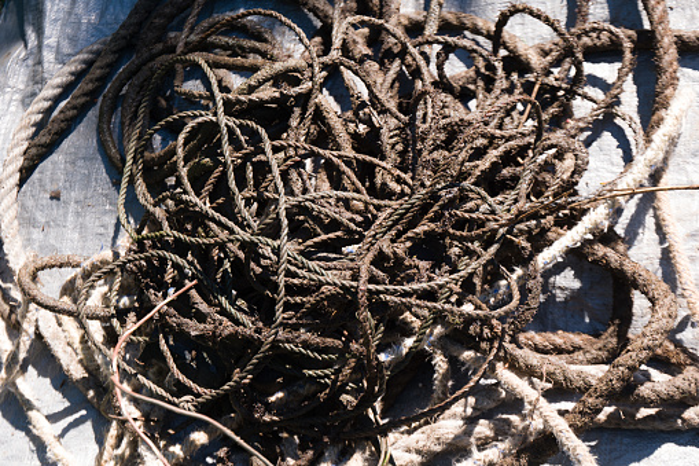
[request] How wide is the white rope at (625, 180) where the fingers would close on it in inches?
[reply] about 1 in
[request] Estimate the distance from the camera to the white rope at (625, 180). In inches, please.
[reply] about 42 in
